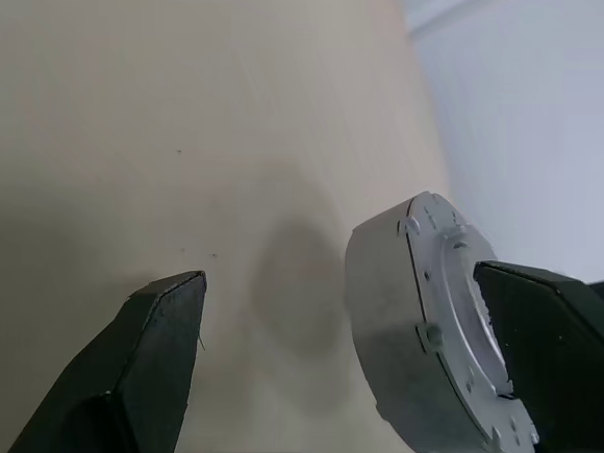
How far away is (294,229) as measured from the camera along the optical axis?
209 millimetres

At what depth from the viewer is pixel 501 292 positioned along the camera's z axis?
9.4cm

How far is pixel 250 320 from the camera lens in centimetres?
15.5

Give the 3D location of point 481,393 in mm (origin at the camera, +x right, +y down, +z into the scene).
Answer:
(50, 46, 112)

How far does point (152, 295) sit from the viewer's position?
0.254 feet

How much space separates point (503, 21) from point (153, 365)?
3.281 feet

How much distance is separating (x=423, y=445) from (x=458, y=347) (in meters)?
0.03

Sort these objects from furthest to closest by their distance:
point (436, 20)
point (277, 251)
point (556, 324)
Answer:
1. point (436, 20)
2. point (277, 251)
3. point (556, 324)

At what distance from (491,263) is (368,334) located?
0.04 meters

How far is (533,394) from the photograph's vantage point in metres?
0.08

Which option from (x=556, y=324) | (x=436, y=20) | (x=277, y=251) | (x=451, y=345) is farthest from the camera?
(x=436, y=20)

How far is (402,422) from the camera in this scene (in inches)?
4.62

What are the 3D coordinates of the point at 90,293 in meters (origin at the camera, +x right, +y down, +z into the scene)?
(-0.055, 0.017, 0.105)

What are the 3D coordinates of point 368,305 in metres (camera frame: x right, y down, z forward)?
(0.020, 0.024, 0.125)

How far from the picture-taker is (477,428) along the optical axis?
109 mm

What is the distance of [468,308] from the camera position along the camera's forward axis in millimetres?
121

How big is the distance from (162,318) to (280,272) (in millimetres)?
111

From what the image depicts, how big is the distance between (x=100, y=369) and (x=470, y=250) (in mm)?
126

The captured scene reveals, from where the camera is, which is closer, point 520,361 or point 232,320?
point 520,361

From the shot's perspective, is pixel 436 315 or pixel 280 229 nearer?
pixel 436 315

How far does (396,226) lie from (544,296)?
59 millimetres

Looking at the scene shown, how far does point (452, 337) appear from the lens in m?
0.11

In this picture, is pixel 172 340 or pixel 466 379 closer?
pixel 172 340
